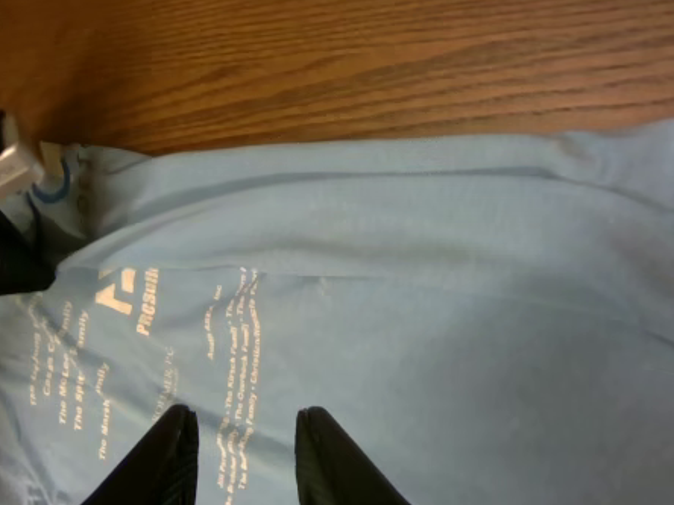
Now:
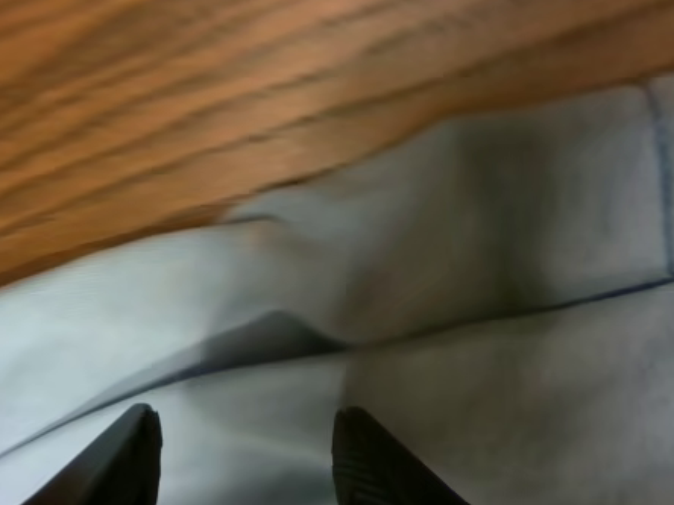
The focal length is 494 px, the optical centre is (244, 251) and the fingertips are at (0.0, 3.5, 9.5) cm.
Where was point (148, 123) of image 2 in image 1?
[481, 95]
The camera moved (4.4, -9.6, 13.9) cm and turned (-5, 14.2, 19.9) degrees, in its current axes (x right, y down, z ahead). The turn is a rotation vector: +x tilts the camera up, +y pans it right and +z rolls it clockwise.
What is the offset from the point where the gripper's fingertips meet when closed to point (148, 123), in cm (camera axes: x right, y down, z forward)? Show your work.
Match in image 1: (481, 95)
Lens distortion: small
Without the rotation = (481, 95) rotated by (5, -14.2, -19.9) degrees = (282, 10)
Shift in x = 282 − 148 = 134 px
Pixels from centre = 282 − 244 = 38 px
Depth = (focal length × move right − pixels from centre × move ahead) ÷ shift = (494 × 4.4 − 38 × 13.9) ÷ 134 = (2173.6 − 528.2) ÷ 134 = 1645.4 ÷ 134 = 12.3 cm
Right of the camera = (x − centre x) × depth ÷ focal length = (148 − 244) × 12.3 ÷ 494 = -2.4 cm
Down from the camera = (y − centre y) × depth ÷ focal length = (123 − 251) × 12.3 ÷ 494 = -3.2 cm
Offset = (right, down, depth) − fingertips = (-2.4, -3.2, 12.3) − (0.0, 3.5, 9.5) = (-2.4, -6.7, 2.8) cm
Between the fingers? no
